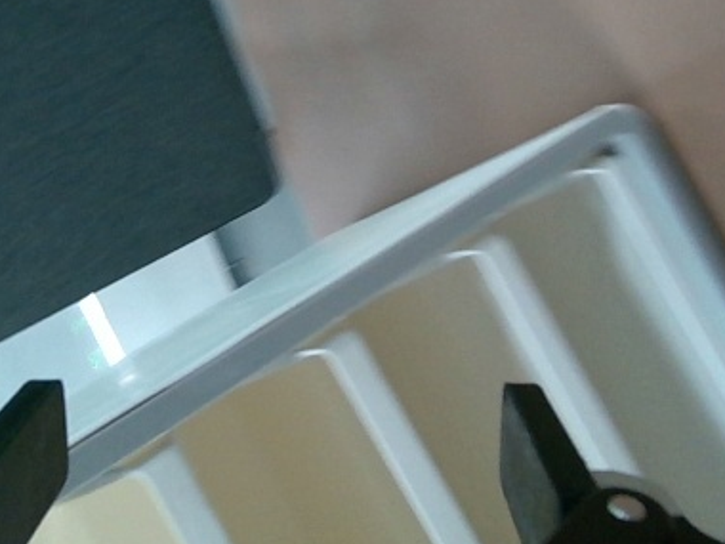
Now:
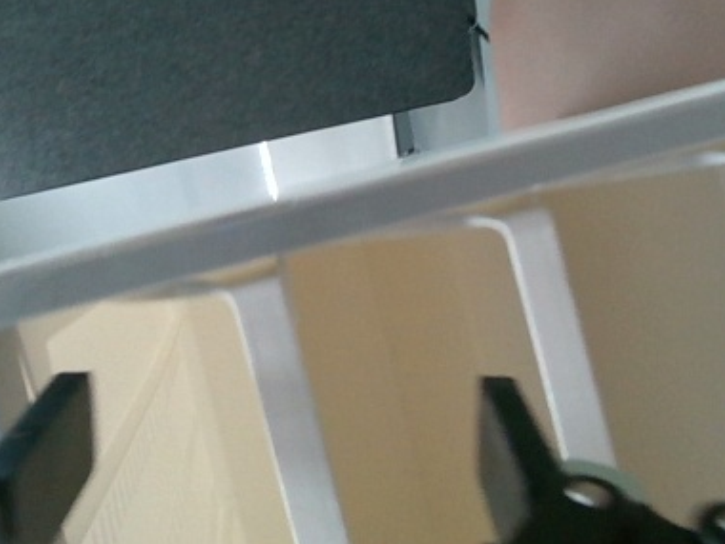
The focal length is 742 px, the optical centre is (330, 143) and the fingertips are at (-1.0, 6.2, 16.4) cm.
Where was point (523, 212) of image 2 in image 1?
[338, 336]
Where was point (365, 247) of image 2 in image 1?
[229, 398]
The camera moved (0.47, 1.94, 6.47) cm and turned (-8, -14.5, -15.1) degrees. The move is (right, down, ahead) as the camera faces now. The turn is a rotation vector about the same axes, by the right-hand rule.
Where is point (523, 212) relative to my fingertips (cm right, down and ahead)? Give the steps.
Same point in image 1: (338, 336)
Lens distortion: small
Corrected for the turn = (338, 336) rotated by (8, 14.5, 15.1) degrees = (488, 253)
Parallax in y = 253 - 212 = 41 px
Pixels from centre = 253 - 143 = 110 px
Depth = (focal length * move down - pixels from centre * move ahead) / parallax = (742 * 1.94 - 110 * 6.47) / 41 = (1439.48 - 711.7) / 41 = 727.78 / 41 = 17.8 cm
Right of the camera = (x - centre x) * depth / focal length = (523 - 330) * 17.8 / 742 = 4.6 cm
Down from the camera = (y - centre y) * depth / focal length = (212 - 143) * 17.8 / 742 = 1.7 cm
From the fingertips = (right, down, depth) - fingertips = (4.6, 1.7, 17.8) - (-1.0, 6.2, 16.4) = (5.6, -4.5, 1.4) cm
Between the fingers? no
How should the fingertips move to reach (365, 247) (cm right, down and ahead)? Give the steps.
Same point in image 1: (229, 398)
Lens distortion: small
Corrected for the turn = (229, 398) rotated by (8, 14.5, 15.1) degrees = (369, 276)
Parallax in y = 276 - 247 = 29 px
Pixels from centre = 276 - 143 = 133 px
Depth = (focal length * move down - pixels from centre * move ahead) / parallax = (742 * 1.94 - 133 * 6.47) / 29 = (1439.48 - 860.51) / 29 = 578.97 / 29 = 20.0 cm
Right of the camera = (x - centre x) * depth / focal length = (365 - 330) * 20.0 / 742 = 0.9 cm
Down from the camera = (y - centre y) * depth / focal length = (247 - 143) * 20.0 / 742 = 2.8 cm
From the fingertips = (right, down, depth) - fingertips = (0.9, 2.8, 20.0) - (-1.0, 6.2, 16.4) = (1.9, -3.4, 3.6) cm
Between the fingers? no
